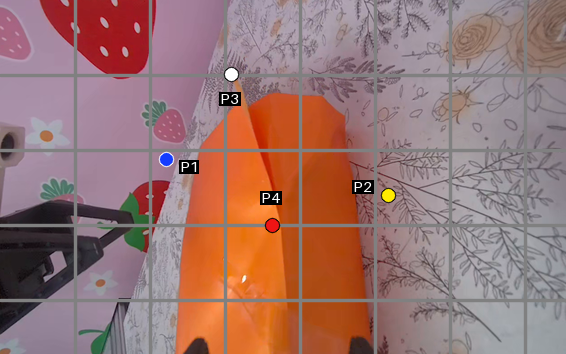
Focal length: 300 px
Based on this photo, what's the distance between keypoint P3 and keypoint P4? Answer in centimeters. 34.8
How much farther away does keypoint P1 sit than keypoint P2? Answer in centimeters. 42.9
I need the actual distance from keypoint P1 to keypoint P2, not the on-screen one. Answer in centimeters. 53.7
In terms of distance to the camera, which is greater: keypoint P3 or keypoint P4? keypoint P3
